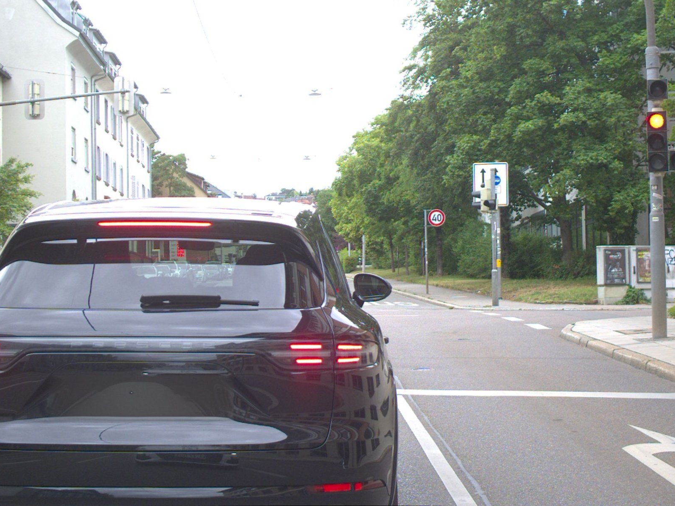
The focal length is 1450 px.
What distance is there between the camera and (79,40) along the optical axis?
6847 cm

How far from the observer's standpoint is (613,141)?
145 feet

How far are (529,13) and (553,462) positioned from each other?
113ft

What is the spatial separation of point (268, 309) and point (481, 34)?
46.3 metres

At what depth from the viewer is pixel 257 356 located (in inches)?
210

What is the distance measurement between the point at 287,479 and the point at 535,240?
57.7m

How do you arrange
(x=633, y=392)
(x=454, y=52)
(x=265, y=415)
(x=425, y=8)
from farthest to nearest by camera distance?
(x=425, y=8), (x=454, y=52), (x=633, y=392), (x=265, y=415)

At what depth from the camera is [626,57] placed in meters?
41.5

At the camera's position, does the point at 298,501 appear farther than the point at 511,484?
No

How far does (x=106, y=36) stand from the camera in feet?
261

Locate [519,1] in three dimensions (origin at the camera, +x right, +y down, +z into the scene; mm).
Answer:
(6203, -8521, 49302)

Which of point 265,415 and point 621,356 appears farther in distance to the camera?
point 621,356

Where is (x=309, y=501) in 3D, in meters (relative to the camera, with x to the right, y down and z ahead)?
(-0.10, 0.91, 5.34)

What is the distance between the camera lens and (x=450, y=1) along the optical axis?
4648 centimetres

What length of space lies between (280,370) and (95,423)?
2.34ft

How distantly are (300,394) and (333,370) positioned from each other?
17cm

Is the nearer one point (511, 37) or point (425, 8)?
point (511, 37)

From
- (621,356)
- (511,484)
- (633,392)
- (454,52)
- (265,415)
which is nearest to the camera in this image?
(265,415)

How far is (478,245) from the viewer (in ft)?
237

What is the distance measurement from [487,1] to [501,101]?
153 inches

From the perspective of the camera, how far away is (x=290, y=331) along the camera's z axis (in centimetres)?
541

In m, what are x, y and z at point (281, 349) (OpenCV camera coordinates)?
(-0.21, 0.35, 5.32)

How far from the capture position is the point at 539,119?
139ft
